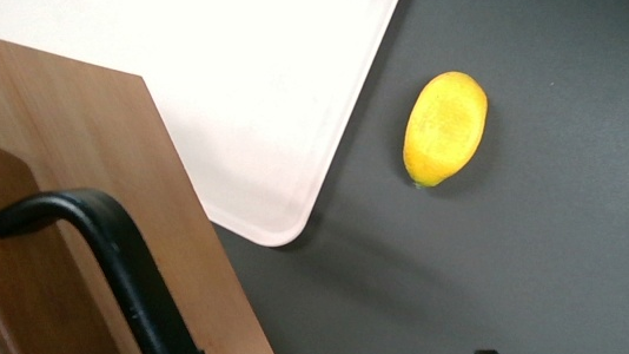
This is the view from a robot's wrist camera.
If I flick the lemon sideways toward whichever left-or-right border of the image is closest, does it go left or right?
right

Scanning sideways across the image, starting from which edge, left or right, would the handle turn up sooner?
left

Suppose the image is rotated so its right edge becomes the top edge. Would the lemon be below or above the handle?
above

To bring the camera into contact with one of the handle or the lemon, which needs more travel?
the lemon

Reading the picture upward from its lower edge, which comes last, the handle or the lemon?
the lemon

